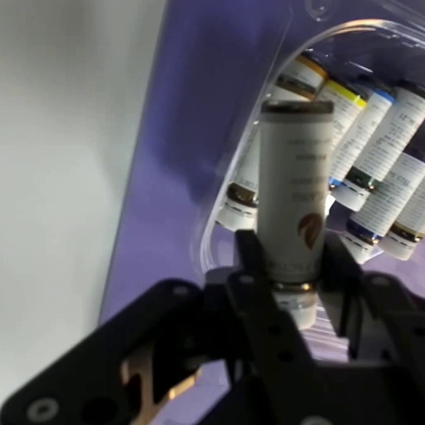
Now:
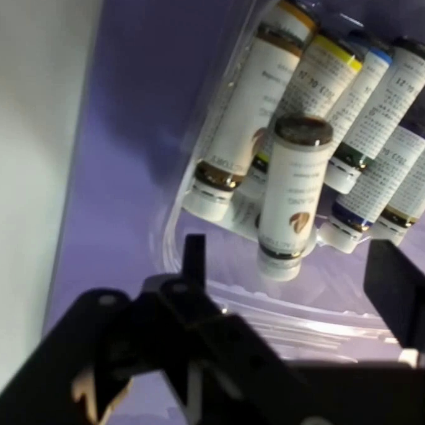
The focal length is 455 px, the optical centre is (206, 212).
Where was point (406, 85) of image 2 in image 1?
[407, 119]
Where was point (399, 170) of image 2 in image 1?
[404, 190]
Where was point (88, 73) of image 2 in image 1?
[143, 112]
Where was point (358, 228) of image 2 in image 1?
[369, 241]
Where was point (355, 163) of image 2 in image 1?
[365, 185]
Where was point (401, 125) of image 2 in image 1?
[405, 152]
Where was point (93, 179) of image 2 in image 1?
[143, 197]
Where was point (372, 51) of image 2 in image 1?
[376, 91]
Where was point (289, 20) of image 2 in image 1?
[304, 70]
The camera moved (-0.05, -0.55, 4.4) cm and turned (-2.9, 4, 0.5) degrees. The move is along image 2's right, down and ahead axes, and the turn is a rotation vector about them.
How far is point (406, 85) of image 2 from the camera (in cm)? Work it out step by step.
Same point in image 1: (407, 119)
Lens distortion: small
With the camera's turn undone = (407, 119) rotated by (2.9, -4, -0.5) degrees = (371, 96)
Shift in x = 371 − 406 = -35 px
Pixels from centre = 371 − 206 = 165 px
Depth = (focal length × move right − pixels from centre × move ahead) ÷ shift = (455 × (-0.05) − 165 × 4.4) ÷ (-35) = (-22.75 − 726) ÷ (-35) = -748.75 ÷ (-35) = 21.4 cm
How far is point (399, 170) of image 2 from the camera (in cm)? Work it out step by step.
Same point in image 1: (404, 190)
Lens distortion: small
With the camera's turn undone = (404, 190) rotated by (2.9, -4, -0.5) degrees = (368, 166)
Shift in x = 368 − 399 = -31 px
Pixels from centre = 368 − 206 = 162 px
Depth = (focal length × move right − pixels from centre × move ahead) ÷ shift = (455 × (-0.05) − 162 × 4.4) ÷ (-31) = (-22.75 − 712.8) ÷ (-31) = -735.55 ÷ (-31) = 23.7 cm
